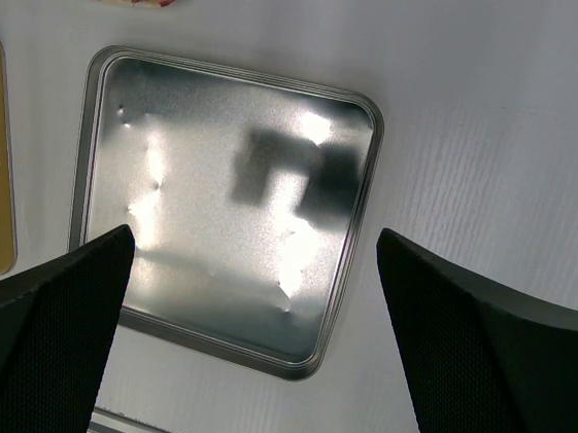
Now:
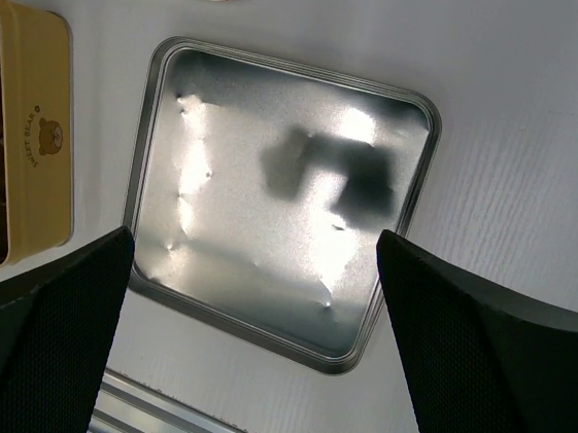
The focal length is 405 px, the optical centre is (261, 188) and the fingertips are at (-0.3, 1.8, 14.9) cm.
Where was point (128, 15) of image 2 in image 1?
[60, 26]
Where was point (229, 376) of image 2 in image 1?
[192, 392]
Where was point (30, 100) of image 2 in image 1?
out of view
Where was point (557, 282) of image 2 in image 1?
[502, 270]
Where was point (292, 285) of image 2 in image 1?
[249, 293]
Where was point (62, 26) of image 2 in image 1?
out of view
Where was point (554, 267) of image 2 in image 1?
[498, 256]
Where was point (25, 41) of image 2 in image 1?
out of view
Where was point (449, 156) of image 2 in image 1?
[394, 154]
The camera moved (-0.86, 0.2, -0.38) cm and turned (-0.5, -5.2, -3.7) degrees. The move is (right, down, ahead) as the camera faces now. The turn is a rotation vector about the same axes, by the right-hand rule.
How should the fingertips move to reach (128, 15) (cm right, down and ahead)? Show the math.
Match in image 1: (60, 26)
Lens distortion: small, but the shift is too small to rely on once the turn is undone
Estimated depth ≈ 27.6 cm
Right of the camera ≈ -9.2 cm
Down from the camera ≈ -11.9 cm
From the fingertips = (right, down, depth) - fingertips = (-9.2, -11.9, 27.6) - (-0.3, 1.8, 14.9) = (-8.9, -13.7, 12.7) cm
If I closed now, would that point be between the fingertips? no
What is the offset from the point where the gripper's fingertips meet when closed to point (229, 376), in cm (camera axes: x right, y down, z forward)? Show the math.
Match in image 1: (192, 392)
Lens distortion: small
Without the rotation = (192, 392) rotated by (0.5, 5.2, 3.7) degrees = (217, 381)
Parallax in x = 217 - 229 = -12 px
Pixels from centre = 217 - 261 = -44 px
Depth = (focal length * move right - pixels from centre * move ahead) / parallax = (405 * (-0.86) - (-44) * (-0.38)) / (-12) = (-348.3 - 16.72) / (-12) = -365.02 / (-12) = 30.4 cm
Right of the camera ≈ -2.4 cm
Down from the camera ≈ 14.3 cm
From the fingertips = (right, down, depth) - fingertips = (-2.4, 14.3, 30.4) - (-0.3, 1.8, 14.9) = (-2.1, 12.5, 15.5) cm
If I closed now, would that point be between the fingertips? no
